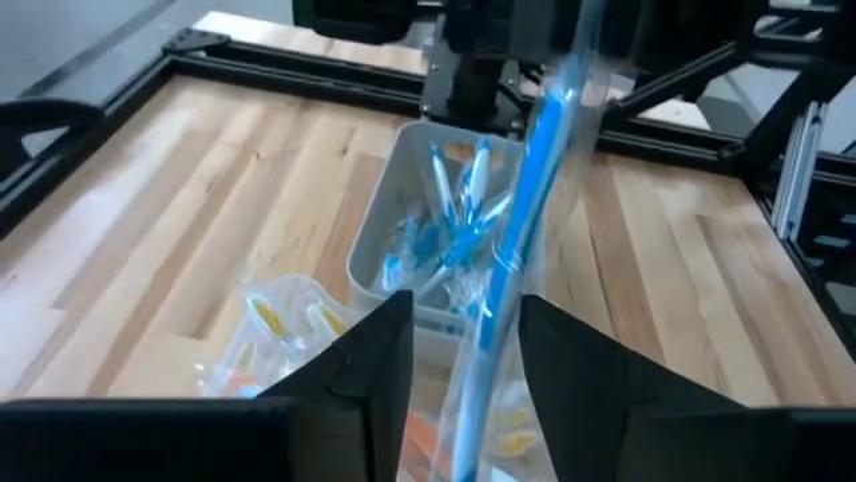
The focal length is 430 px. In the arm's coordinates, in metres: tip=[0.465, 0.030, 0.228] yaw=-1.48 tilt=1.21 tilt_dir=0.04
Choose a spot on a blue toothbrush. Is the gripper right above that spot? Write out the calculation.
Blue toothbrush: pixel (515, 255)
Where the gripper would land: (471, 320)
Offset right in the picture ≈ 0.008 m
Offset up in the picture ≈ 0.006 m
Picture right, in the arm's axes = (cos(yaw), sin(yaw)) = (cos(-1.48), sin(-1.48)) = (0.091, -0.996)
Picture up, in the arm's axes = (-sin(yaw), cos(yaw)) = (0.996, 0.091)
Move = offset right * picture right + offset up * picture up = 0.008 * (0.091, -0.996) + 0.006 * (0.996, 0.091) = (0.007, -0.007) m
Goal = tip + move = (0.465, 0.030) + (0.007, -0.007) = (0.472, 0.023) m
Distance to move = sqrt(0.007^2 + (-0.007)^2) = 0.010 m
Lined up (within 0.02 m)? 0.010 < 0.02, so yes
